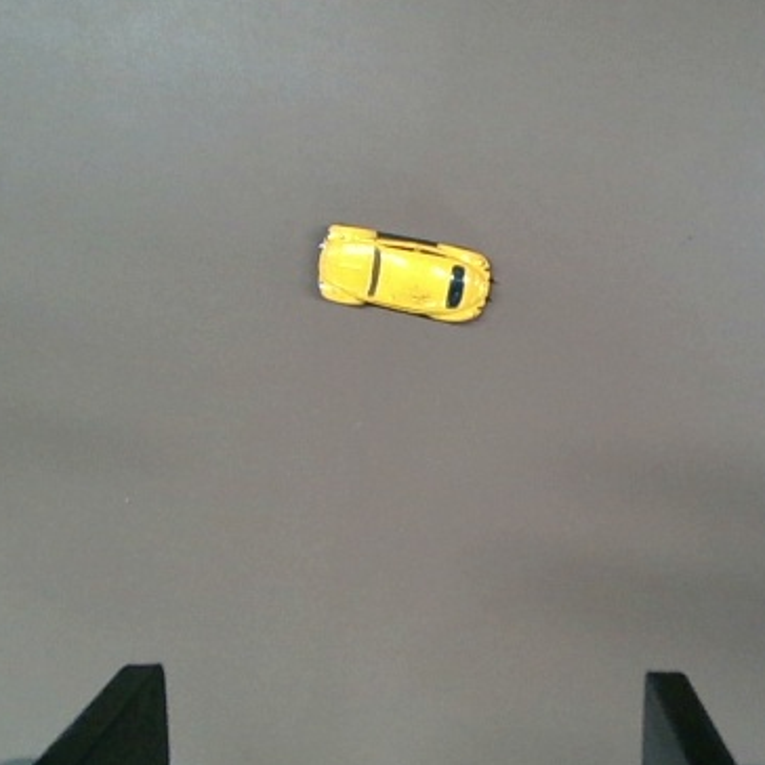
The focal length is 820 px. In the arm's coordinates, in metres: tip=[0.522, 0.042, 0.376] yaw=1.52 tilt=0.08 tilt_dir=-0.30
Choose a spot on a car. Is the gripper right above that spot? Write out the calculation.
Car: pixel (404, 274)
Going straight down, the gripper lands at: (454, 371)
Gap right in the picture: about -0.028 m
Gap up in the picture: about 0.067 m
Picture right, in the arm's axes = (cos(yaw), sin(yaw)) = (cos(1.52), sin(1.52)) = (0.051, 0.999)
Picture up, in the arm's axes = (-sin(yaw), cos(yaw)) = (-0.999, 0.051)
Move = gap right * picture right + gap up * picture up = -0.028 * (0.051, 0.999) + 0.067 * (-0.999, 0.051) = (-0.068, -0.025) m
New position = tip + move = (0.522, 0.042) + (-0.068, -0.025) = (0.454, 0.017) m
Length of the move = sqrt((-0.068)^2 + (-0.025)^2) = 0.072 m
Lined up (within 0.02 m)? 0.072 >= 0.02, so no
